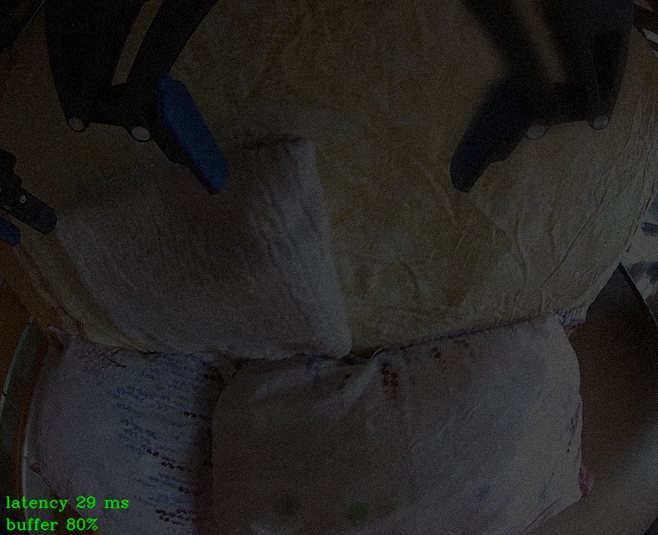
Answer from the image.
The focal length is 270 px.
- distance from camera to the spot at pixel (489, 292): 27 centimetres
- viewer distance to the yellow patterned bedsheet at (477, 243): 22 centimetres
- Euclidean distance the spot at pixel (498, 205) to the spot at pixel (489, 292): 12 centimetres
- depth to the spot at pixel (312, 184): 15 centimetres
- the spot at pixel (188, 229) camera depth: 16 centimetres
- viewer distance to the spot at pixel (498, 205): 19 centimetres
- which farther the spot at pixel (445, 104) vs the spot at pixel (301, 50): the spot at pixel (445, 104)
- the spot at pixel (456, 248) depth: 22 centimetres
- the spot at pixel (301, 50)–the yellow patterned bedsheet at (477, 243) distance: 21 centimetres
